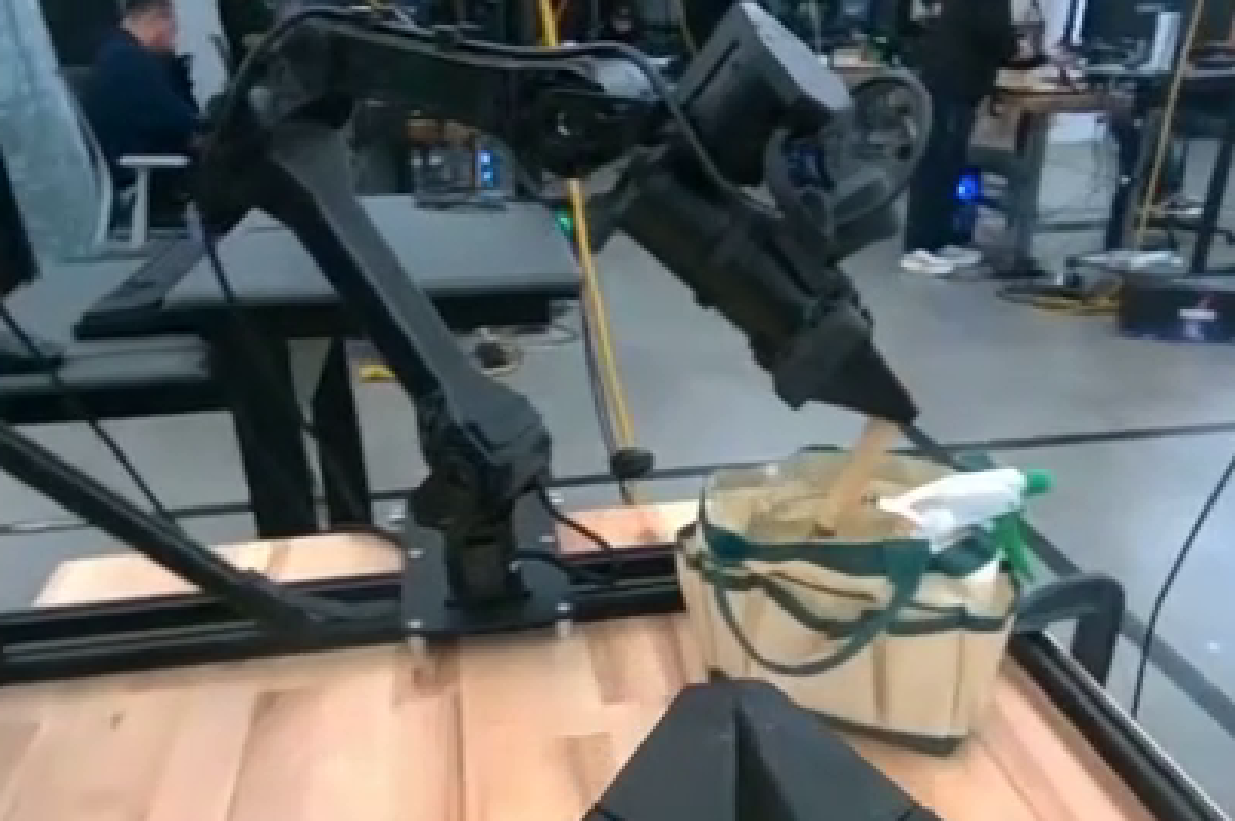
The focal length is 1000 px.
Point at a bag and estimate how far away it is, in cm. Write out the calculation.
Position in the image: (862, 620)
Edge pixels: (691, 527), (1004, 653)
Size in the image = sqrt((1004 - 691)^2 + (653 - 527)^2) = 337 px
True size ≈ 19.7 cm
Depth = focal length * true size / size in the image = 1000 * 19.7 / 337 = 58.5 cm
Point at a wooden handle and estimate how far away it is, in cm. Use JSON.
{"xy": [847, 488], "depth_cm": 66.7}
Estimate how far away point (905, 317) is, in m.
4.490
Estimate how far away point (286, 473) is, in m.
1.177
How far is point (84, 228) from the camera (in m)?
4.249
